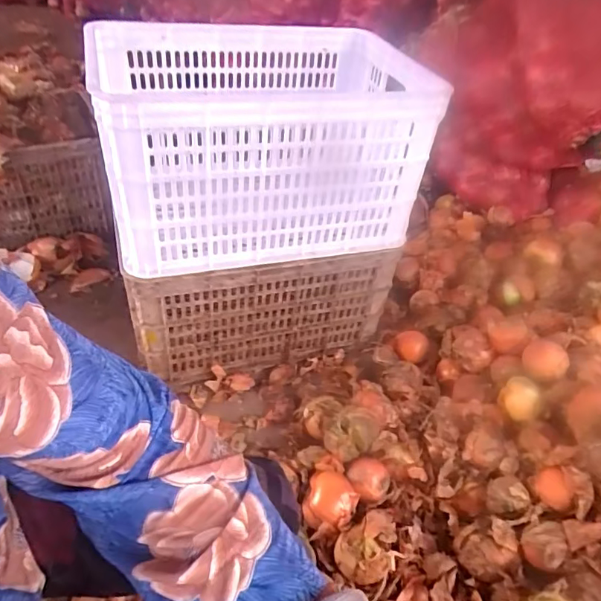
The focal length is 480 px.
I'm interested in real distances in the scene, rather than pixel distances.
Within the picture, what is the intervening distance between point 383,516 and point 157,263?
0.512 m

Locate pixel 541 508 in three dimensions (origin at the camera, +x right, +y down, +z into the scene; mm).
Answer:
(359, 310, 717)

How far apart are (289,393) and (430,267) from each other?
1.595ft

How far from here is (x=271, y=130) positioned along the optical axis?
24.55 inches

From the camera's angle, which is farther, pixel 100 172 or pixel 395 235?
pixel 100 172

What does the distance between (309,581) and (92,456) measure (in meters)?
0.154

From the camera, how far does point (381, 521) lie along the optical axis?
27.78 inches

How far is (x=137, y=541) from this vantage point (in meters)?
0.319

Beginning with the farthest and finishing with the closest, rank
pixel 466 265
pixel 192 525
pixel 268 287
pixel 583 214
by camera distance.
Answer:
pixel 583 214
pixel 466 265
pixel 268 287
pixel 192 525

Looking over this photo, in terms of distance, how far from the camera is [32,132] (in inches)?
39.24

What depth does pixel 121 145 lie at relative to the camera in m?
0.586

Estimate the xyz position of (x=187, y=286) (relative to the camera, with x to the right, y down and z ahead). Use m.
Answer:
(-0.183, -0.022, 0.775)

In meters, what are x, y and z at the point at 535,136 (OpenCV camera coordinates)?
(0.602, -0.420, 1.230)

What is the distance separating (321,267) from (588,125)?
765 millimetres

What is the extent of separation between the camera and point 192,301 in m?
0.809

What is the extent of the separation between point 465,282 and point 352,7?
0.940m

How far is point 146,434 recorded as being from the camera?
31.8 cm

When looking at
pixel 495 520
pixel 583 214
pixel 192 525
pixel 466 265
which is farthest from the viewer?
pixel 583 214

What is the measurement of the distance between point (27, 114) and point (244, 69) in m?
0.512

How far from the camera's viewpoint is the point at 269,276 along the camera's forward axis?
81.5 centimetres

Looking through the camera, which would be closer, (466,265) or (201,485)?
(201,485)

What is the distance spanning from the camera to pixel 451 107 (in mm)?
1432

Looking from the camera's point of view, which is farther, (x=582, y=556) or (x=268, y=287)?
(x=268, y=287)
